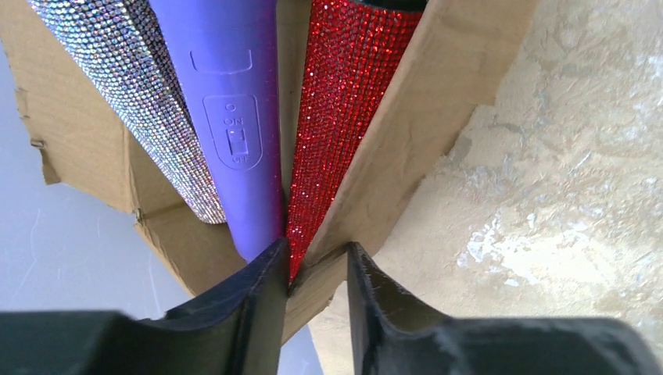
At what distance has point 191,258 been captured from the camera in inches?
9.11

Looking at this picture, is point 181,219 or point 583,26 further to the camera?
point 181,219

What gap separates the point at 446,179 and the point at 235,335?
0.629 ft

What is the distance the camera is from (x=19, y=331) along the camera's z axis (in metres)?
0.031

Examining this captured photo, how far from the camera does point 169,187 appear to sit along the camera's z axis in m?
0.233

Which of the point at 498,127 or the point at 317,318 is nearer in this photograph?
the point at 498,127

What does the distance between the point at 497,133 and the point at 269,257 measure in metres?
0.154

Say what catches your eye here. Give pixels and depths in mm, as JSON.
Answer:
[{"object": "cardboard box", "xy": [406, 133], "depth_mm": 122}]

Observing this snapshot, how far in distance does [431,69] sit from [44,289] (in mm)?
294

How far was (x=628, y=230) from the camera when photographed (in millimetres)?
172

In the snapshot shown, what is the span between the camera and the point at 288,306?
0.139 meters

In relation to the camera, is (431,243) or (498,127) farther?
(431,243)

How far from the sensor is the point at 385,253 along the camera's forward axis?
27.6 cm

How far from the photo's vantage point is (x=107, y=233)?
27.0 centimetres

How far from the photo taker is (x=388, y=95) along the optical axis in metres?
0.097

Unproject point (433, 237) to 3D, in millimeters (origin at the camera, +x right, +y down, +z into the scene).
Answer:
(71, 35, 244)

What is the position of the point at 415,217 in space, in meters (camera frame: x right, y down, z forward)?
(0.059, 0.021, 0.248)

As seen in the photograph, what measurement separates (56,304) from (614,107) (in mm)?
369
